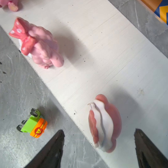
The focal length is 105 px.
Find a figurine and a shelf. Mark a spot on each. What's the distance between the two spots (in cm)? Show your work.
Figurine: pixel (104, 123), depth ~ 10.5 cm
Shelf: pixel (99, 48), depth ~ 19.4 cm
Difference across the image ~ 9.0 cm
Depth difference = 19.4 - 10.5 = 8.9 cm
Straight-line distance = sqrt(difference across the image**2 + depth difference**2) = sqrt(9.0**2 + 8.9**2) = 12.7 cm
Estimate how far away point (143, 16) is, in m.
0.315
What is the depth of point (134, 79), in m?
0.184
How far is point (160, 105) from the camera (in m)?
0.177
